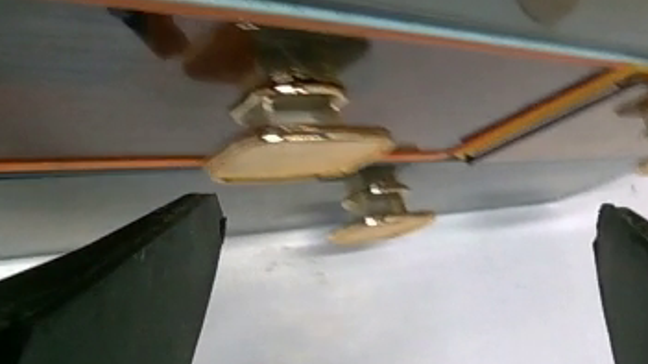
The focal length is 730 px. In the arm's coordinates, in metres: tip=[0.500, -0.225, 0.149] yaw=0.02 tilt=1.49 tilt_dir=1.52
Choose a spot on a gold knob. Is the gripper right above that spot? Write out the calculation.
Gold knob: at (296, 152)
Going straight down, the gripper lands at: (143, 358)
Gap right in the picture ≈ -0.022 m, after correcting for the viewing angle (in raw pixels, the point is right of the landing spot)
Gap up in the picture ≈ 0.011 m
Picture right, in the arm's axes = (cos(yaw), sin(yaw)) = (cos(0.02), sin(0.02)) = (1.000, 0.020)
Picture up, in the arm's axes = (-sin(yaw), cos(yaw)) = (-0.020, 1.000)
Move = gap right × picture right + gap up × picture up = -0.022 × (1.000, 0.020) + 0.011 × (-0.020, 1.000) = (-0.022, 0.011) m
Target = tip + move = (0.500, -0.225) + (-0.022, 0.011) = (0.478, -0.214) m
Length of the move = √((-0.022)² + 0.011²) = 0.025 m
Lined up (within 0.02 m)? 0.025 ≥ 0.02, so no
